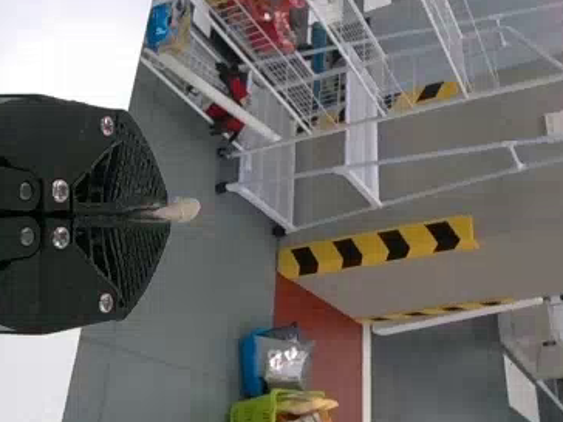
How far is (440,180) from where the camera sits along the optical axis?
2245 mm

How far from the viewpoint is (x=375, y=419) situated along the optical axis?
300.5cm

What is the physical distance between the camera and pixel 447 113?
7.743 ft

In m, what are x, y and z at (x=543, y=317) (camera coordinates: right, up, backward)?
(2.964, -1.219, -6.573)

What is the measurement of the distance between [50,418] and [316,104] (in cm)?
226.8

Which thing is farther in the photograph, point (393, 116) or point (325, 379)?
point (325, 379)

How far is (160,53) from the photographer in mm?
1793

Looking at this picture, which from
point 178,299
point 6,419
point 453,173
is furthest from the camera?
point 453,173

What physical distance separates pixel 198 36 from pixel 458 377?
342.6 cm

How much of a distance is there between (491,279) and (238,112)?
4.001 feet

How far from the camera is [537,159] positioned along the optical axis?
2.06 metres

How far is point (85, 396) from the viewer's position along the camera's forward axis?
1.55m

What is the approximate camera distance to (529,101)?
2.18 metres

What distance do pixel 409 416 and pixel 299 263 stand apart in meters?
1.54

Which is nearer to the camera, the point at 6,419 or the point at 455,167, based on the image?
the point at 6,419

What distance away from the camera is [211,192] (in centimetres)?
216.2

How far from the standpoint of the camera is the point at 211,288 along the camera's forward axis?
205.8cm

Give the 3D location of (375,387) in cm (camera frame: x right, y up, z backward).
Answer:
(47.9, -90.5, -308.3)

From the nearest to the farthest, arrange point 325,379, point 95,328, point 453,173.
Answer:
point 95,328 → point 453,173 → point 325,379

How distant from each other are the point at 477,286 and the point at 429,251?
0.46 metres

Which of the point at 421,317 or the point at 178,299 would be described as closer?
the point at 178,299

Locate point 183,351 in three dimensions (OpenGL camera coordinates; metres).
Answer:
(-0.288, -0.423, -1.883)

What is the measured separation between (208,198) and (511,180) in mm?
1060
